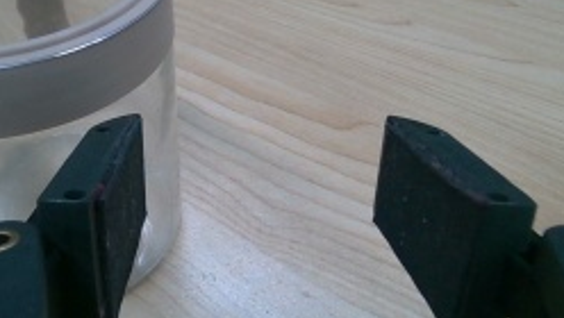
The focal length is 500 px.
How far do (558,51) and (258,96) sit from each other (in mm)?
169

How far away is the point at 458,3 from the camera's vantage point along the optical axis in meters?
0.310

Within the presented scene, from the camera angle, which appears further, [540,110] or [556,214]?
[540,110]

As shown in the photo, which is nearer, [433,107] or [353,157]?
[353,157]

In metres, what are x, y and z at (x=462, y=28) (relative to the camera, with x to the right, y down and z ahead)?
(0.101, -0.074, 0.288)

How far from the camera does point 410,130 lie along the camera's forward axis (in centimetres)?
10.1

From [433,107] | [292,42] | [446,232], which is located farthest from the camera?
[292,42]

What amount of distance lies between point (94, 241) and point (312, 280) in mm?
106

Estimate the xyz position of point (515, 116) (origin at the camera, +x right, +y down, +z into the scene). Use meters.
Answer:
(0.104, -0.019, 0.235)

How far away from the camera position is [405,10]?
297 millimetres

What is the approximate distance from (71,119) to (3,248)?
3.9cm

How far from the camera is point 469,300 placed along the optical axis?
0.267 ft

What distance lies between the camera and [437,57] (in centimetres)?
26.5

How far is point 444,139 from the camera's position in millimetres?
97

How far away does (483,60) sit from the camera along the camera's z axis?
26.7 cm

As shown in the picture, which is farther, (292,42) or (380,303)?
(292,42)

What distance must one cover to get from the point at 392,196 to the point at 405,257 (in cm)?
1.2

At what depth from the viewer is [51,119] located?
0.093 meters

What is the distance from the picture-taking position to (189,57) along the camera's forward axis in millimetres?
244

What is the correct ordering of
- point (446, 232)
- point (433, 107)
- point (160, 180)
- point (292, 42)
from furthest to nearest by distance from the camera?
point (292, 42)
point (433, 107)
point (160, 180)
point (446, 232)

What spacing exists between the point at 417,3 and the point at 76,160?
0.263 m

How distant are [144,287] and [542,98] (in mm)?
202

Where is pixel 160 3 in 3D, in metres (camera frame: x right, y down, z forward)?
(-0.027, -0.034, 0.105)
